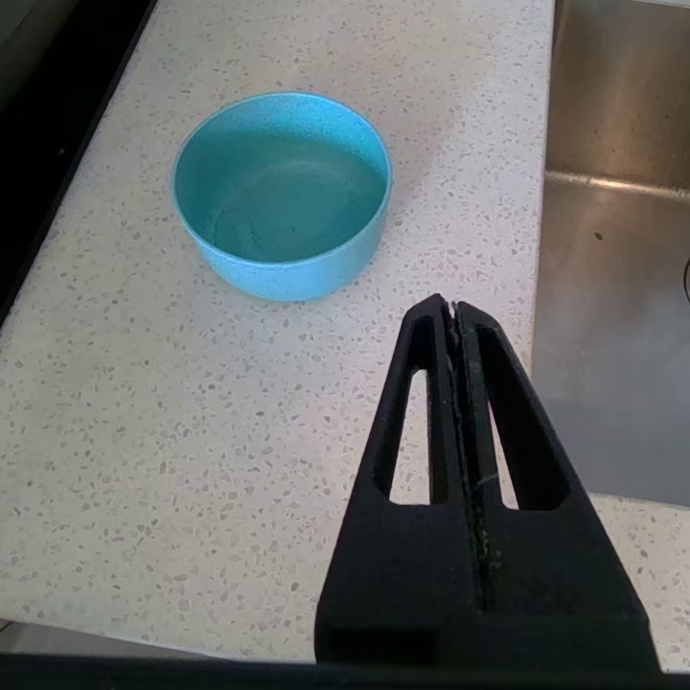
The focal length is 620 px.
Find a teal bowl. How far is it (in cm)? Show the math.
Pixel: (281, 169)
Edge pixels: (259, 296), (298, 92)
Size in pixels = sqrt((298 - 259)**2 + (296 - 92)**2) = 208 px
Real size ~ 12.1 cm
Distance from the camera = focal length * real size / size in pixels = 620 * 12.1 / 208 = 36.1 cm
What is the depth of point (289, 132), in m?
0.373
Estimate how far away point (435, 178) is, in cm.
40.5
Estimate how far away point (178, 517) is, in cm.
31.3
